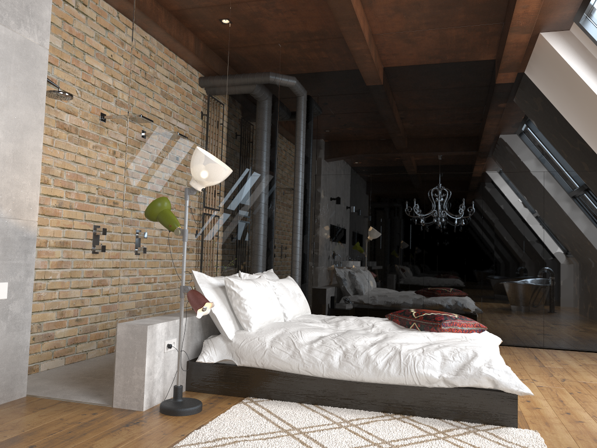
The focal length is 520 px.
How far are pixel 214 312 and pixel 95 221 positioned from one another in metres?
1.68

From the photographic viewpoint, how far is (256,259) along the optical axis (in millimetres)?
5318

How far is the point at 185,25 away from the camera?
151 inches

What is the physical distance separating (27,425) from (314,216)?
442 centimetres

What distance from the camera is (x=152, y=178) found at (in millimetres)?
3452

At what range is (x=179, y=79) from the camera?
378 centimetres

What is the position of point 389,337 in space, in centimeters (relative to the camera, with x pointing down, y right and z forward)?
(77, 62, 349)

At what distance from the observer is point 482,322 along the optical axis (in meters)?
6.00

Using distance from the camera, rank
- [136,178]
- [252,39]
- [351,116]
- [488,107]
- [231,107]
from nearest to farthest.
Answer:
[136,178]
[231,107]
[252,39]
[488,107]
[351,116]

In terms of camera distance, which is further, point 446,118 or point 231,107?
point 446,118

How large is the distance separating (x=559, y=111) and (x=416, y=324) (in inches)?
135

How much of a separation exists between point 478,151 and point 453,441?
13.9 ft

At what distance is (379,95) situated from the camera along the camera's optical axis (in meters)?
6.53

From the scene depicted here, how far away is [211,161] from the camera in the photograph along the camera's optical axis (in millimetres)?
3022

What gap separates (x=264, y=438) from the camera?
2.61 meters

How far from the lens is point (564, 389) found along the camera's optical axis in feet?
12.8

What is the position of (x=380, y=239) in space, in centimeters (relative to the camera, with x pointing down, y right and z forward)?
(19, 102, 640)

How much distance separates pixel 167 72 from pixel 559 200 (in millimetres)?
4560

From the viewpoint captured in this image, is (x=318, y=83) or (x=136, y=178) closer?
(x=136, y=178)

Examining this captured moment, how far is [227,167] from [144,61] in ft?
2.92

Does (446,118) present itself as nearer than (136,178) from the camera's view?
No

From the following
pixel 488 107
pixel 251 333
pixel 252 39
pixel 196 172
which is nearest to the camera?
pixel 196 172

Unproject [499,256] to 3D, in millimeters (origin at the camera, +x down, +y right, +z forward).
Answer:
(382, 2337, 5998)
